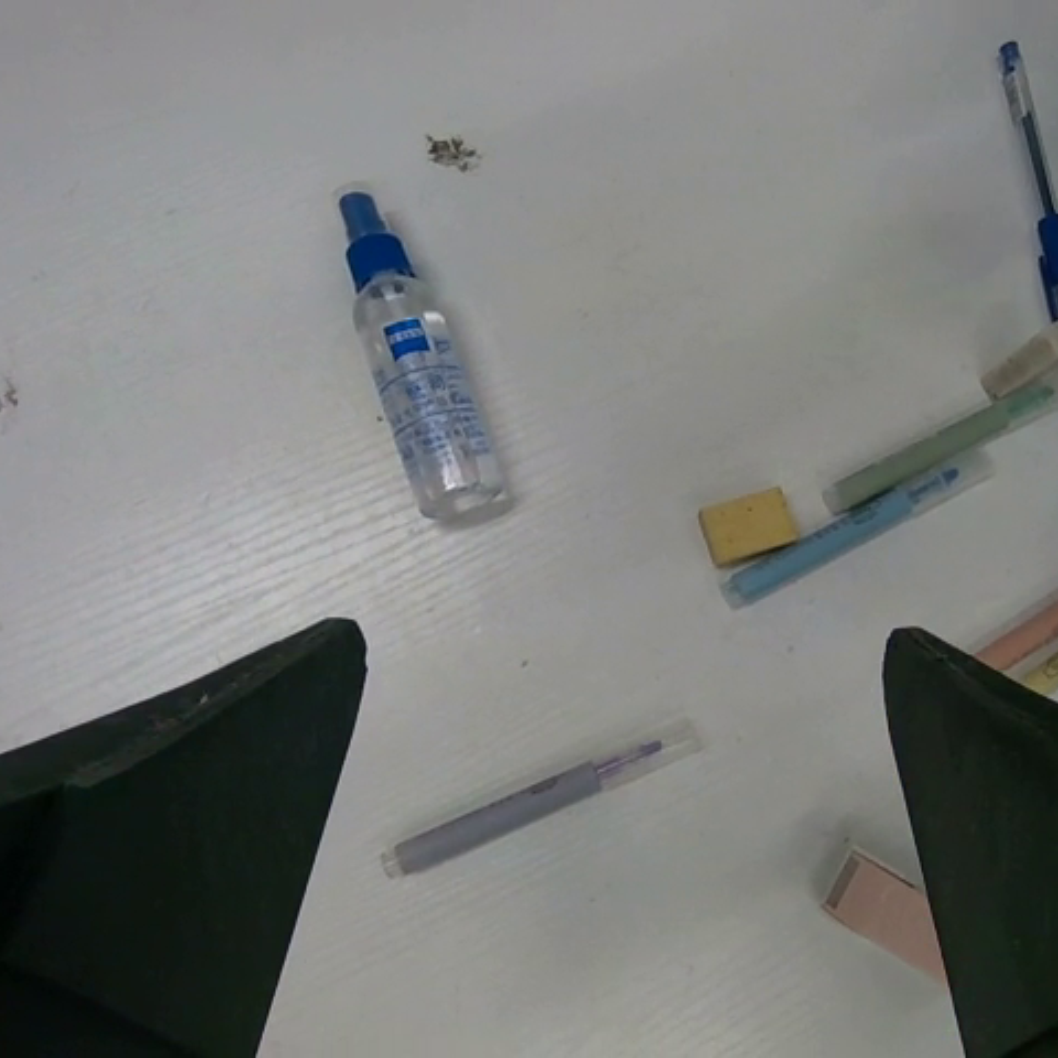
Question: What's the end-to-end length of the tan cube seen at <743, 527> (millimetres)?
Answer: ~35 millimetres

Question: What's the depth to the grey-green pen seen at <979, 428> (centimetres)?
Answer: ~34.2 centimetres

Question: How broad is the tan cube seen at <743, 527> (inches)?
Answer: ~0.9 inches

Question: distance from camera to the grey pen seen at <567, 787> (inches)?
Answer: ~12.2 inches

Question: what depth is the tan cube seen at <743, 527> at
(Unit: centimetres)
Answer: ~32.5 centimetres

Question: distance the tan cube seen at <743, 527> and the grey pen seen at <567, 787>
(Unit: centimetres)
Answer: ~11.5 centimetres

